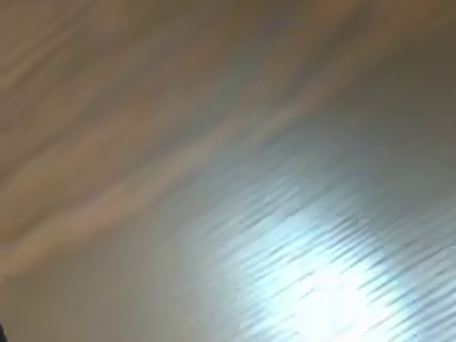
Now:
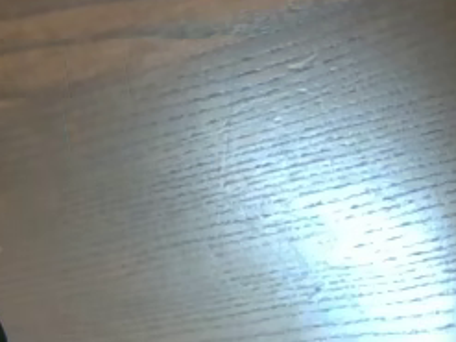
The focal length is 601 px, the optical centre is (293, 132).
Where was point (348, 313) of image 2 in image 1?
out of view
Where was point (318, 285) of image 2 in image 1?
out of view
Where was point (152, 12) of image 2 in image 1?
out of view
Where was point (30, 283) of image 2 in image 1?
out of view
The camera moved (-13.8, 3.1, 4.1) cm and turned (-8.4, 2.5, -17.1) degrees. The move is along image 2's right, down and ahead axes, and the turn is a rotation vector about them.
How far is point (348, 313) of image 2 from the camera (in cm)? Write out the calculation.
In image 1: out of view, so can't triangulate
Depth ~ 29.7 cm
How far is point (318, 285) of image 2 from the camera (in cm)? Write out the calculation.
In image 1: out of view, so can't triangulate
Depth ~ 29.2 cm
